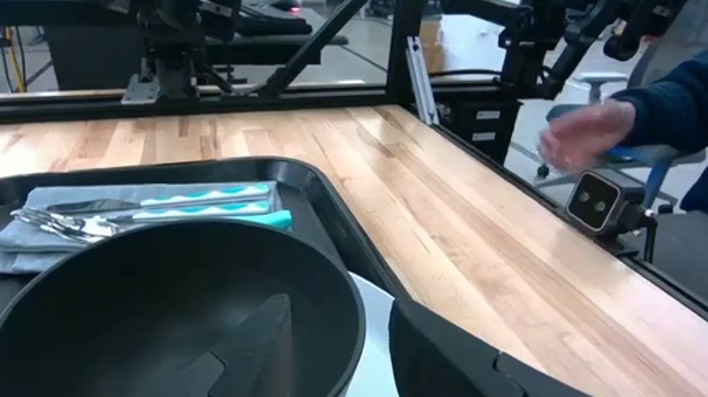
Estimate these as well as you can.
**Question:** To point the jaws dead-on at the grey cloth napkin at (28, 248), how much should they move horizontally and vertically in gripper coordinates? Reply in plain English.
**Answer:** You'd move 225mm to the left and 71mm down.

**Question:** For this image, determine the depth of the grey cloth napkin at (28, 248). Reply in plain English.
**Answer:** Approximately 345mm.

